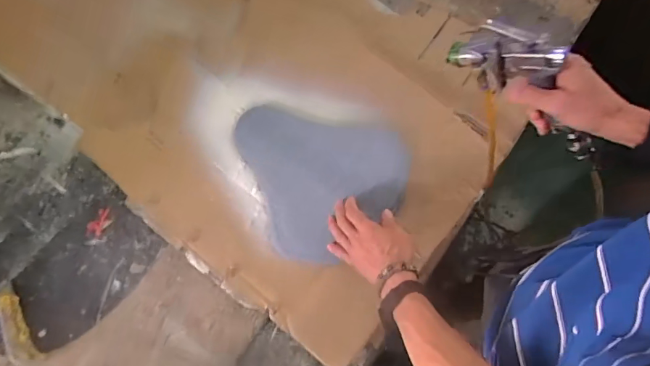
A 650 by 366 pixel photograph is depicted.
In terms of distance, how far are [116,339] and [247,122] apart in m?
0.42

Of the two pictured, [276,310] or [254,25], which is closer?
[276,310]

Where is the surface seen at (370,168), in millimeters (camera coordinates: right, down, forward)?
(77, -24, 728)

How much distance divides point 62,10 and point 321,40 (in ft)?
1.59

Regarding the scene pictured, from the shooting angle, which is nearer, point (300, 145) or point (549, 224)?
point (300, 145)

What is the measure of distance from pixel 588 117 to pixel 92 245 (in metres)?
0.77

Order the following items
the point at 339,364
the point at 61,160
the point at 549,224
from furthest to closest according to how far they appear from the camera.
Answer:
1. the point at 549,224
2. the point at 61,160
3. the point at 339,364

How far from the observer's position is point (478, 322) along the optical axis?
1321 millimetres

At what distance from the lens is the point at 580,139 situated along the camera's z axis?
53.1cm

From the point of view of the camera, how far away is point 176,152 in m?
0.78

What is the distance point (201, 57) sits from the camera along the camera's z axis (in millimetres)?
885

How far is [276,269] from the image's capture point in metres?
0.73

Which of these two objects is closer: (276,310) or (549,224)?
(276,310)

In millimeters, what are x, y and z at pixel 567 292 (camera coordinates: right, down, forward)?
(239, 108, 424)

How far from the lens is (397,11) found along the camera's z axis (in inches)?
34.87

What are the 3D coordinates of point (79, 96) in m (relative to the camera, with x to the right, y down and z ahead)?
(-0.456, -0.161, 0.799)

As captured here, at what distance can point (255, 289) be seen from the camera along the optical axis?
2.371ft

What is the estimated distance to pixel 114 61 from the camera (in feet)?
2.72

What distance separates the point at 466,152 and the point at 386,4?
1.187 ft

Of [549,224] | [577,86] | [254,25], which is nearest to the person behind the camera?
[577,86]

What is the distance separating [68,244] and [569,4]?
3.605ft

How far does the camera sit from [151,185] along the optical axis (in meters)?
0.77

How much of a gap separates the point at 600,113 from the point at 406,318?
12.51 inches
